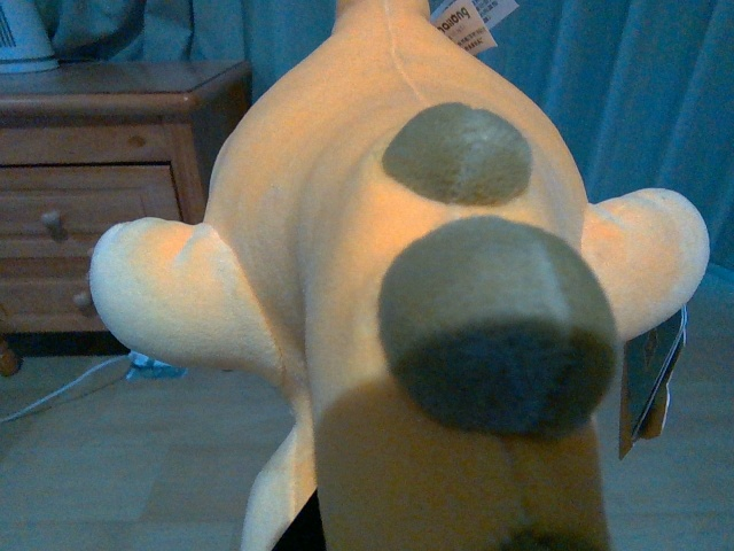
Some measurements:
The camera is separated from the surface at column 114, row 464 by 28.2 inches.
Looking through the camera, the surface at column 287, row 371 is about 4.5 inches away.
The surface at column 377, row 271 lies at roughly 2.2 inches from the camera.
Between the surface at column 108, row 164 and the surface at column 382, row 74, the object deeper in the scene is the surface at column 108, row 164.
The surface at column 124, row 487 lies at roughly 26.9 inches from the camera.
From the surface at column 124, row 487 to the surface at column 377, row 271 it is 31.2 inches.
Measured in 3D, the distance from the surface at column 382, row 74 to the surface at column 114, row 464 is 31.6 inches.
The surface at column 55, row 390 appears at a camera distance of 33.0 inches.
